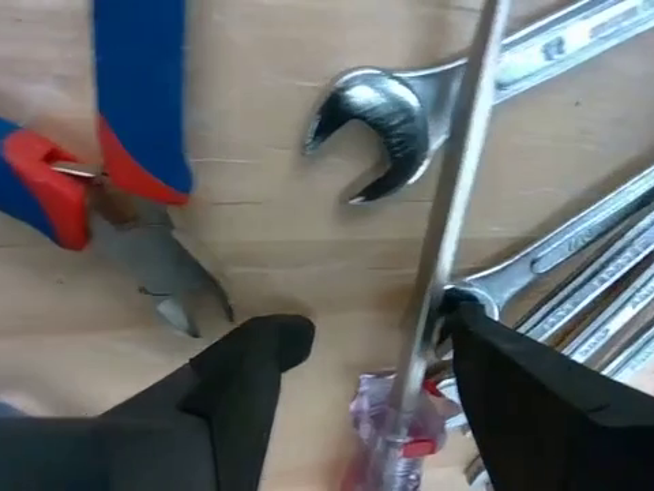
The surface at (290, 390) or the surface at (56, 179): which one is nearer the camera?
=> surface at (56, 179)
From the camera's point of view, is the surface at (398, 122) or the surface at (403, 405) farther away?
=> surface at (403, 405)
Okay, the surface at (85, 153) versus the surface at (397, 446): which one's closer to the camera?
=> surface at (85, 153)
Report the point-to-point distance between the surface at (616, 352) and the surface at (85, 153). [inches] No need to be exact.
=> 5
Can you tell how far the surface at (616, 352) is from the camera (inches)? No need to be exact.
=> 4
